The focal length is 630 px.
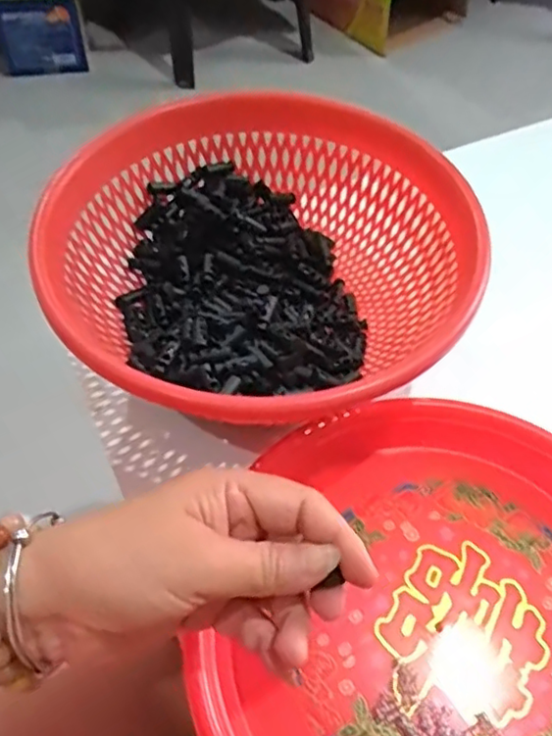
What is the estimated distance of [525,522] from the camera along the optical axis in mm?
358

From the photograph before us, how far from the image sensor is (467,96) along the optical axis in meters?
1.708

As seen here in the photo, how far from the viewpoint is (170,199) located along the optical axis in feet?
1.500

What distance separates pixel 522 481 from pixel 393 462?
0.077 metres

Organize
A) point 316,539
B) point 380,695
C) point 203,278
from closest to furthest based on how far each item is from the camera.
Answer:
point 316,539
point 380,695
point 203,278

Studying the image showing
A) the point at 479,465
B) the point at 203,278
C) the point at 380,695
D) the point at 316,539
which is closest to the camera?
the point at 316,539

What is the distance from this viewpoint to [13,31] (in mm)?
1513

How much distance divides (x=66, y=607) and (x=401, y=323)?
282 millimetres

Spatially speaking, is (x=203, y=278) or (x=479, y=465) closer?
(x=479, y=465)

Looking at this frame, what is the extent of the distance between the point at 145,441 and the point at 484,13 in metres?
1.730

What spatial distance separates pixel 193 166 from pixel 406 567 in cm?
31.3

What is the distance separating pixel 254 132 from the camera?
461 millimetres

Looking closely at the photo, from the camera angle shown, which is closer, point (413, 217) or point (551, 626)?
point (551, 626)

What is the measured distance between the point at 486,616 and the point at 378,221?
0.273m

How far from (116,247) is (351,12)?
1430mm

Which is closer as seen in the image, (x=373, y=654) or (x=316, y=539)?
(x=316, y=539)

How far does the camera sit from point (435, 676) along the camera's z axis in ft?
0.997

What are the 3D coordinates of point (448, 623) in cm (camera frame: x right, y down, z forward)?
(9.2, 13.6, 32.2)

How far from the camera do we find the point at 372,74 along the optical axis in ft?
5.445

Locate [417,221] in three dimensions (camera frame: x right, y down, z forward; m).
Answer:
(0.096, -0.098, 0.428)

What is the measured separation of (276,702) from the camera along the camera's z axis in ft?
0.979

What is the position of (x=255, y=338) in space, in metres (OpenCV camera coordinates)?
(-0.012, -0.017, 0.380)

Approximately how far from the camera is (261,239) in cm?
43.9
